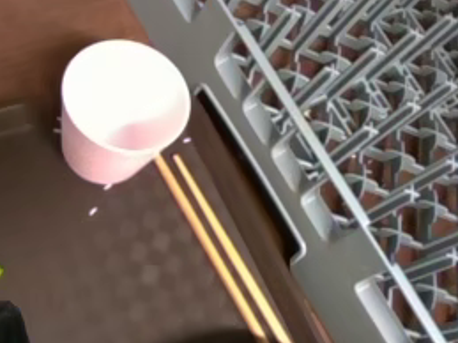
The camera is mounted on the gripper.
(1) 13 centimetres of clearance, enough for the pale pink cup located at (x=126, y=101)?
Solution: yes
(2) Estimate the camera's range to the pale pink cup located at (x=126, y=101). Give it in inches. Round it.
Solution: around 15 inches
